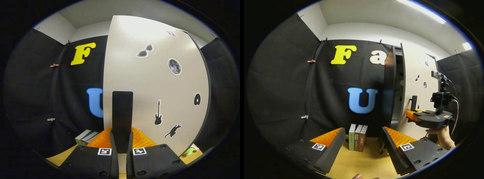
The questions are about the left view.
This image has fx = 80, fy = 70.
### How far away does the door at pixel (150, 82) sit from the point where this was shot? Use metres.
Maybe 0.167 metres.

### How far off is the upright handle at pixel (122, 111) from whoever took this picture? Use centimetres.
It's about 11.6 centimetres away.

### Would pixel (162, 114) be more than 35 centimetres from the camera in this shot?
no

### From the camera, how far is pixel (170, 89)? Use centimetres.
Maybe 16.3 centimetres.

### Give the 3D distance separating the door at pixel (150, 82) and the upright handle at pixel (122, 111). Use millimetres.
That's roughly 99 millimetres.

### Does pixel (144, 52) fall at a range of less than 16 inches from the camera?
yes

